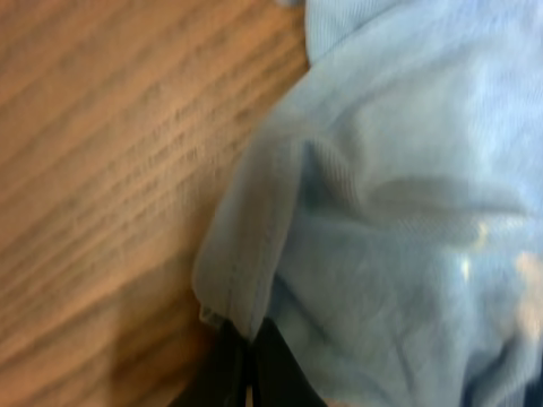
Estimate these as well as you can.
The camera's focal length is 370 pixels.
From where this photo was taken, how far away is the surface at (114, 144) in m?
~0.10 m
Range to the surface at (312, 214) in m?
~0.09 m
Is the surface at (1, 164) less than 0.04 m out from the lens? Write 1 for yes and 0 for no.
0
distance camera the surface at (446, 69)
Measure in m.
~0.09 m
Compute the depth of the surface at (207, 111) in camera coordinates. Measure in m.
~0.10 m
